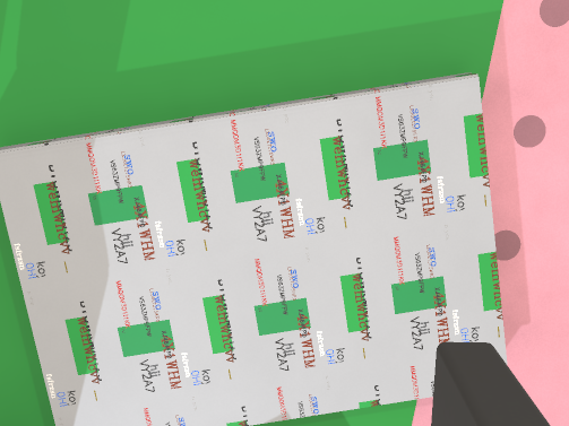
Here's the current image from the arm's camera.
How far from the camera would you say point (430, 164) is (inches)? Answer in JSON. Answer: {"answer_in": 12.2}
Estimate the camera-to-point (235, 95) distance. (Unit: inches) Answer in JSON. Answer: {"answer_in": 12.5}
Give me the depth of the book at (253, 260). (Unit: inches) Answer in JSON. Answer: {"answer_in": 12.5}
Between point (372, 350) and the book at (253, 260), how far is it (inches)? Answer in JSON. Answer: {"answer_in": 2.6}
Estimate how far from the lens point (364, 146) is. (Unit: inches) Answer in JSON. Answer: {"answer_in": 12.1}
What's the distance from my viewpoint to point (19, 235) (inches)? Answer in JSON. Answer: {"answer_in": 12.3}
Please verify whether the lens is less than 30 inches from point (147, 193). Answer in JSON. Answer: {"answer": true}
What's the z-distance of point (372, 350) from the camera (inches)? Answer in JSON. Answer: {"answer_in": 12.9}
